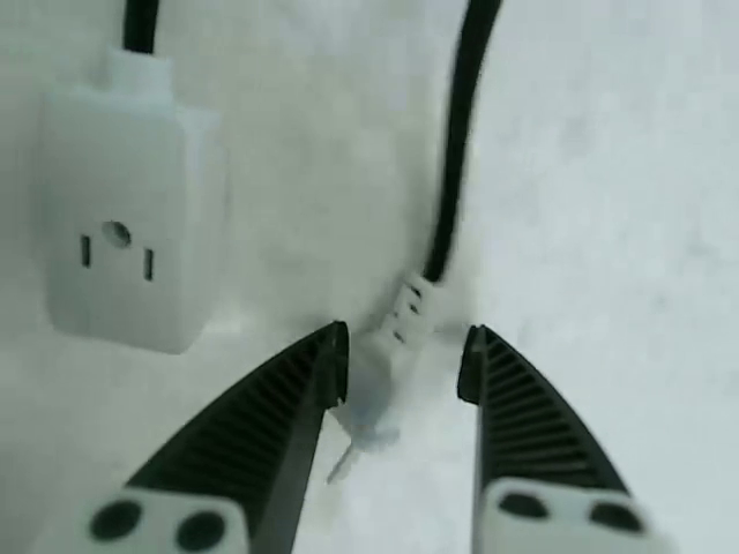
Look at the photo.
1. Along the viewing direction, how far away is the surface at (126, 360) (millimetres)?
Around 121 mm
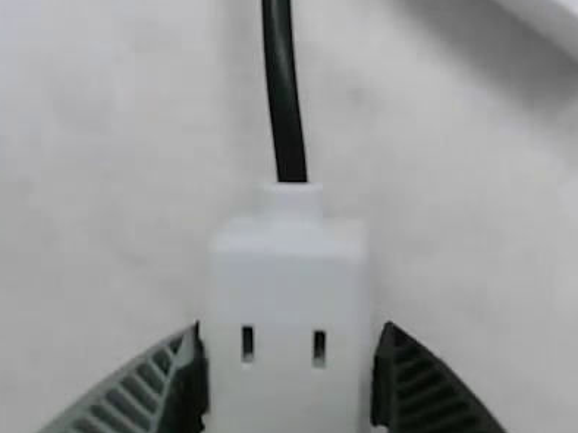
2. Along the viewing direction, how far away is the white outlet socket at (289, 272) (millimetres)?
Around 108 mm
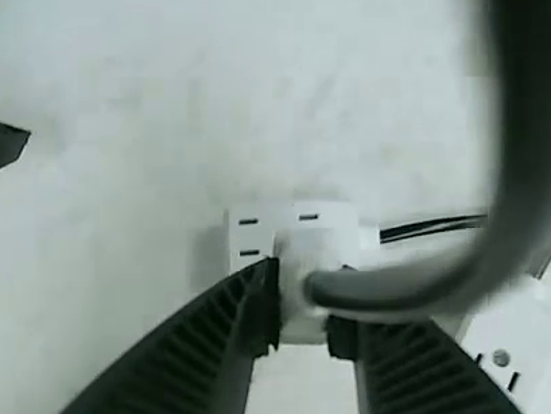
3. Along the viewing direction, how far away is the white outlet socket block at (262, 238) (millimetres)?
Around 235 mm
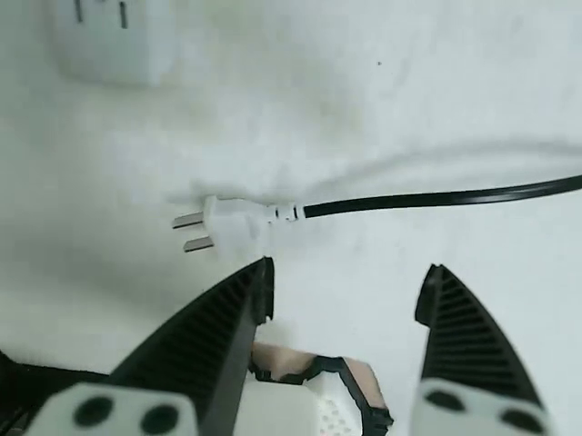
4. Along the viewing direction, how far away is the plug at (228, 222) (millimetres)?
Around 174 mm
